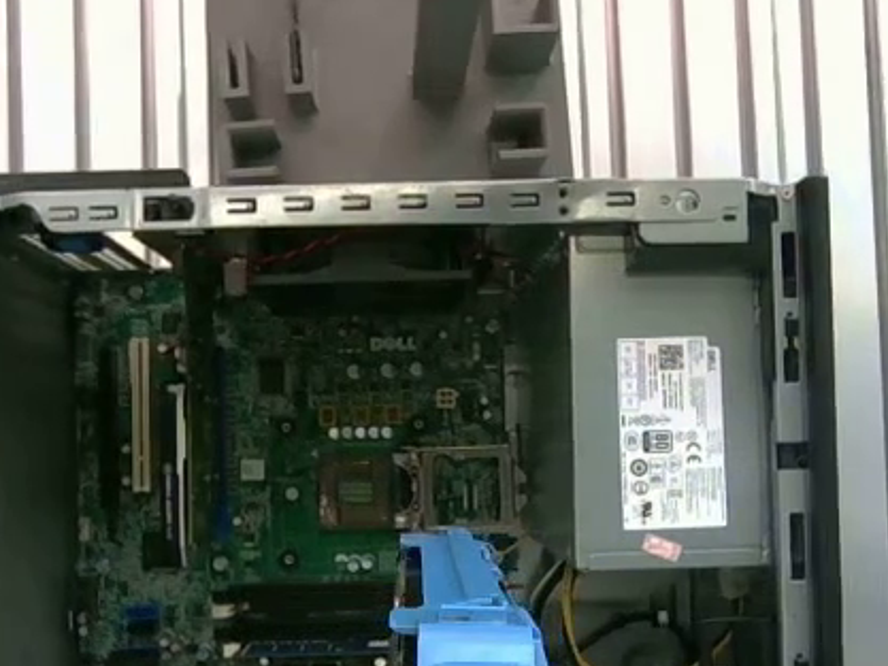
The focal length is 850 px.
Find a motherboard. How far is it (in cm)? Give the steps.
Pixel: (265, 447)
Edges: (78, 489), (515, 485)
Size in the image = √((515 - 78)² + (489 - 485)²) = 437 px
Actual size ≈ 24.4 cm
Distance from the camera = focal length · actual size / size in the image = 850 · 24.4 / 437 = 47.5 cm
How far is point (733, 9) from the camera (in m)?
0.512
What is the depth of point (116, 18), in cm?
50.2
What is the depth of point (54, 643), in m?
0.438
